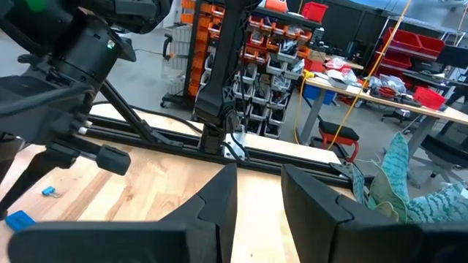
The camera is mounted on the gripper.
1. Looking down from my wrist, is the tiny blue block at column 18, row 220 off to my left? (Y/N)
Y
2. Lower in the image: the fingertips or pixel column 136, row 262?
pixel column 136, row 262
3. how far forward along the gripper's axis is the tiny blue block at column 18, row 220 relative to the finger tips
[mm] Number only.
163
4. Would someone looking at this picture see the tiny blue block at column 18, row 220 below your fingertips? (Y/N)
Y
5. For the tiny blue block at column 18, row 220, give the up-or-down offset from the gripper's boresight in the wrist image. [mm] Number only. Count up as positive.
-171
